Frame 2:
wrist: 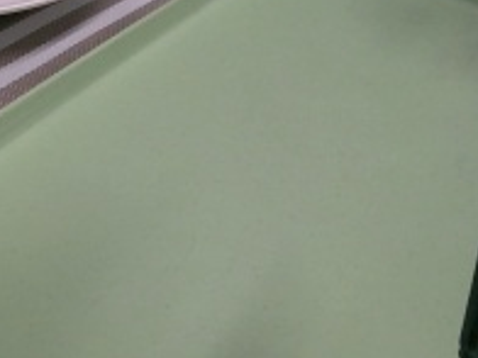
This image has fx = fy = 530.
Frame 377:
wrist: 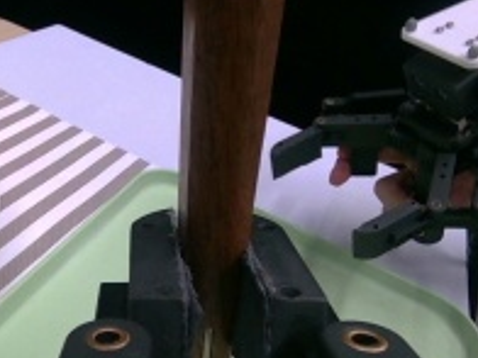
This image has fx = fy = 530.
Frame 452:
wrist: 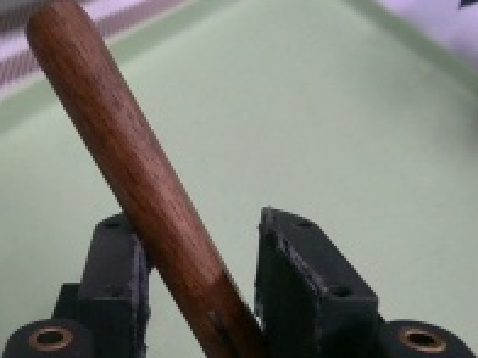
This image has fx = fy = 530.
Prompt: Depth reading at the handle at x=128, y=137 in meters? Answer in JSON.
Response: {"answer_m": 0.087}

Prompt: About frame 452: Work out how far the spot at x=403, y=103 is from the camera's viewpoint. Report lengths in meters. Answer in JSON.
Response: {"answer_m": 0.326}

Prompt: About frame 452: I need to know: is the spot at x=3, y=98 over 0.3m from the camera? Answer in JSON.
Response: {"answer": false}

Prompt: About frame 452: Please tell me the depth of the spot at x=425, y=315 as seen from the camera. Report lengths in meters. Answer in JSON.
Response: {"answer_m": 0.219}

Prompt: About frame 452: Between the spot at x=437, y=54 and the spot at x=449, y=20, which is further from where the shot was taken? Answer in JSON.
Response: {"answer": "spot at x=449, y=20"}

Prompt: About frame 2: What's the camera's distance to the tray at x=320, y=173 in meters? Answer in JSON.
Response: {"answer_m": 0.239}

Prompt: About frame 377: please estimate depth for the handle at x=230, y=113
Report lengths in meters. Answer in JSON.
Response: {"answer_m": 0.079}

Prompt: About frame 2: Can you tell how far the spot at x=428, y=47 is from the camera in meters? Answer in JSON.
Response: {"answer_m": 0.335}

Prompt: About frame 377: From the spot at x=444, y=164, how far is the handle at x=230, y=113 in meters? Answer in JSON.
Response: {"answer_m": 0.284}

